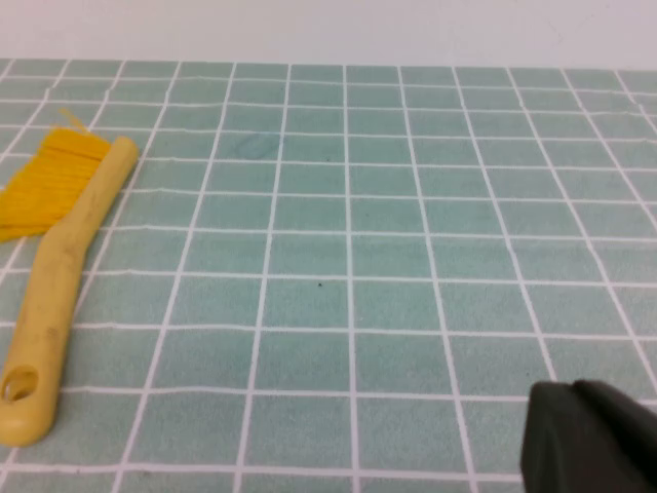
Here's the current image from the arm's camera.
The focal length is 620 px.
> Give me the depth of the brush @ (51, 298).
~308mm
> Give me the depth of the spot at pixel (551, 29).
~534mm
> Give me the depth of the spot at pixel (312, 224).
~387mm
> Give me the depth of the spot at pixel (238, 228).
~383mm
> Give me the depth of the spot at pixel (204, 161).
~437mm
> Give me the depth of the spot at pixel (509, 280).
~354mm
